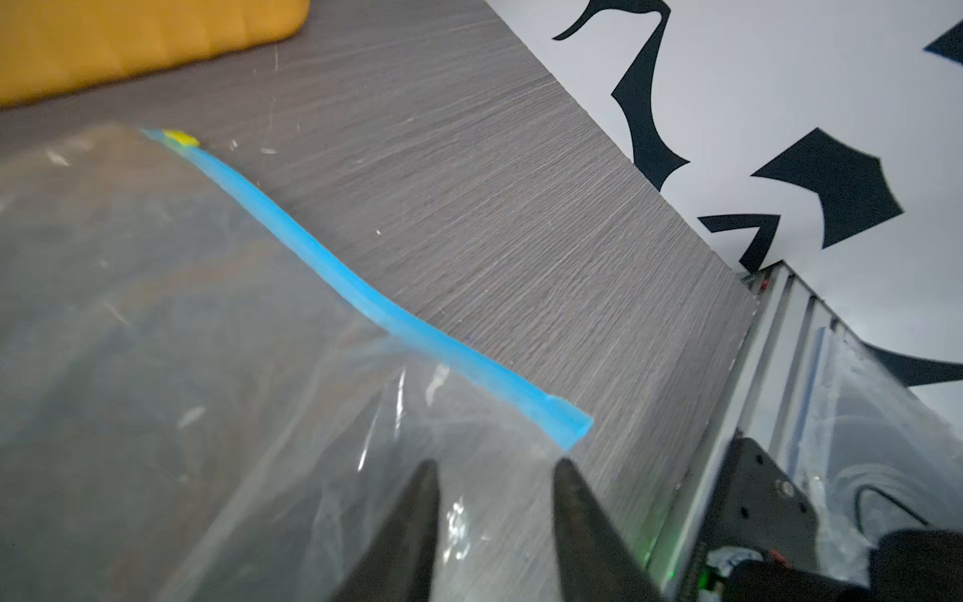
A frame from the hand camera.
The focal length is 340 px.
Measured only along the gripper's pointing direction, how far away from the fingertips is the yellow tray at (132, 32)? 14.4 cm
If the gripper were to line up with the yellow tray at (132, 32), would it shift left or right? Left
